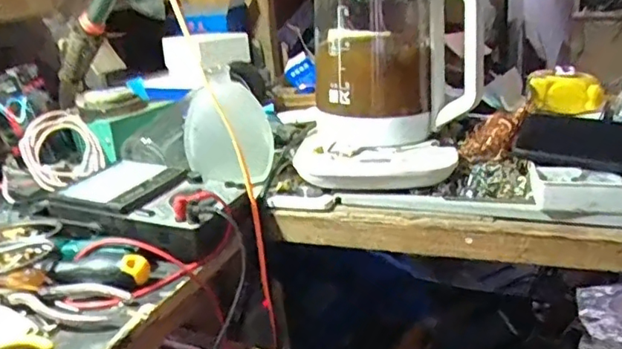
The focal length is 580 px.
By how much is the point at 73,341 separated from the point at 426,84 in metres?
0.419

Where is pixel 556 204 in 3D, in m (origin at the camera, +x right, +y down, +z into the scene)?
(0.210, 0.026, 0.498)

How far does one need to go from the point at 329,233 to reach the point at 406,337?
336mm

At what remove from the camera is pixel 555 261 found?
1.629ft

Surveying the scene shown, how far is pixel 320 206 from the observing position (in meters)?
0.581

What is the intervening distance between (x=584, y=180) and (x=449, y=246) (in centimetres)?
12.9

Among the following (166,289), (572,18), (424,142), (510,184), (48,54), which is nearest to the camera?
(166,289)

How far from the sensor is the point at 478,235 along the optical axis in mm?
515

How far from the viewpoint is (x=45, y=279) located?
1.567 ft

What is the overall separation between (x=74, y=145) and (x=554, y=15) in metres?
2.100

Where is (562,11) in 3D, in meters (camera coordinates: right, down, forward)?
(0.973, -0.632, 2.263)

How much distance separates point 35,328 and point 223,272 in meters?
0.208

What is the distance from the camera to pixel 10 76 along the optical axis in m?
0.652

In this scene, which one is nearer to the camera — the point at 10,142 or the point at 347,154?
the point at 347,154

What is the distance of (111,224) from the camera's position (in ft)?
1.739

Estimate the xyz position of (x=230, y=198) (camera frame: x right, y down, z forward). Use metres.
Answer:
(-0.078, 0.023, 0.568)

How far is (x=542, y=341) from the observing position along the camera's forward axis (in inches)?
32.05

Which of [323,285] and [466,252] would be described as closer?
[466,252]

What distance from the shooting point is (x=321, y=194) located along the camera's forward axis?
593 millimetres

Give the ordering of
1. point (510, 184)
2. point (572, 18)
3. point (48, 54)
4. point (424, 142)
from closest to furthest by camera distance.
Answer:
point (510, 184) → point (424, 142) → point (48, 54) → point (572, 18)

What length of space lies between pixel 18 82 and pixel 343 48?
0.368 m

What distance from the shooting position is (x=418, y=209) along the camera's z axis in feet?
1.788

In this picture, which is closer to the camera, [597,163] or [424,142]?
[597,163]
